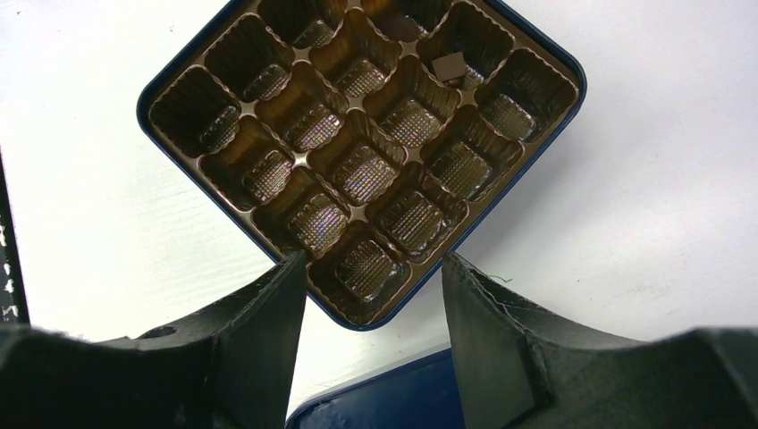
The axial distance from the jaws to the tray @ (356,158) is ten centimetres.
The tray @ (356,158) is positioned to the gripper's left.
